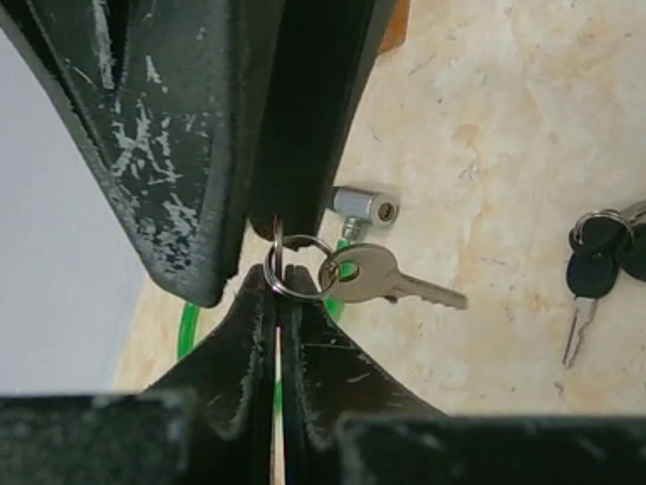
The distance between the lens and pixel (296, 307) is 117 mm.
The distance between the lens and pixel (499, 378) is 315 mm.
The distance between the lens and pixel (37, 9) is 91 mm.
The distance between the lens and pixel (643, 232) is 274 mm.
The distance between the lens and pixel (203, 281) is 98 mm.
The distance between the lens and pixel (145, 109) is 90 mm.
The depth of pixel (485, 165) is 360 mm.
